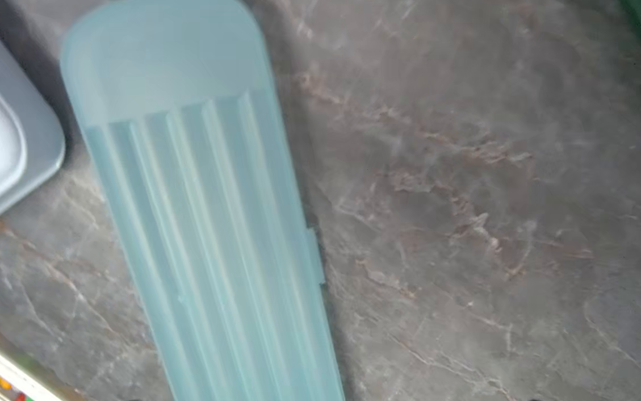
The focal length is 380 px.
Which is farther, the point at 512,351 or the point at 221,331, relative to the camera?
the point at 512,351

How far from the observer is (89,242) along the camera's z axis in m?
0.17

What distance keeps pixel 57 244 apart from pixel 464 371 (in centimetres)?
20.5

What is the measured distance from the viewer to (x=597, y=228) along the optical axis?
0.18m

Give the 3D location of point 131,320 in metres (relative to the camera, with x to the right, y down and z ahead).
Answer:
(-0.090, 0.053, 0.183)

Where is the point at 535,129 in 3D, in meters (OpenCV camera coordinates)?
(0.097, -0.030, 0.172)

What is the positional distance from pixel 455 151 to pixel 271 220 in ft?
0.28

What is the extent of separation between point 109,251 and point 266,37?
0.11 m

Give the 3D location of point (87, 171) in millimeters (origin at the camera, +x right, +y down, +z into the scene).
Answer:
(-101, -12, 169)

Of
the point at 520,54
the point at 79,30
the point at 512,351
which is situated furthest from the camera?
the point at 512,351

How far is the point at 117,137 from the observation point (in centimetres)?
14.7

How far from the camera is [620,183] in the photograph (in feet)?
0.59

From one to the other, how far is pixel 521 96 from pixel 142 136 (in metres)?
0.16

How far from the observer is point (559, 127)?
172 millimetres

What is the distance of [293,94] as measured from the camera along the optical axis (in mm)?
165

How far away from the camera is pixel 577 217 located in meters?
0.18

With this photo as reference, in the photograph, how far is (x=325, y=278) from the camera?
183 millimetres

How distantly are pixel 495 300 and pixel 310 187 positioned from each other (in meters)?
0.11

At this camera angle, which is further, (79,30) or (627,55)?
(627,55)

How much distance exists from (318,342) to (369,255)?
4.5 cm

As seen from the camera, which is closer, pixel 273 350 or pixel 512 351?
pixel 273 350

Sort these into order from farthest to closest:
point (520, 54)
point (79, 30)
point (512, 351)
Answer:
1. point (512, 351)
2. point (520, 54)
3. point (79, 30)

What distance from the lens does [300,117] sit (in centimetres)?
16.7
